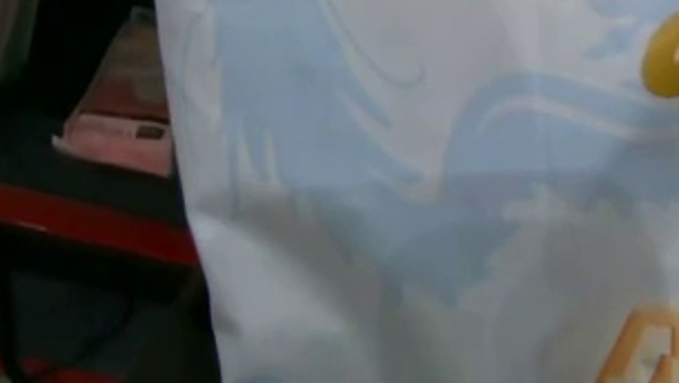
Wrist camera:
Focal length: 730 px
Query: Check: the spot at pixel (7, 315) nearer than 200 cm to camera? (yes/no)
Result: yes
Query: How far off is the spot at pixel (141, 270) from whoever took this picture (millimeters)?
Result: 1128 mm
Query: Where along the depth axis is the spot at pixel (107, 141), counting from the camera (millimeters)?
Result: 771 mm
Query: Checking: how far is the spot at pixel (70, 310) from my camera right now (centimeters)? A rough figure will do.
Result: 111 cm
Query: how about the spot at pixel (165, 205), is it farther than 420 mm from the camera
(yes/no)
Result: yes
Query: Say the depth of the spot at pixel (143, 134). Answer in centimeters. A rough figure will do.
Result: 77 cm
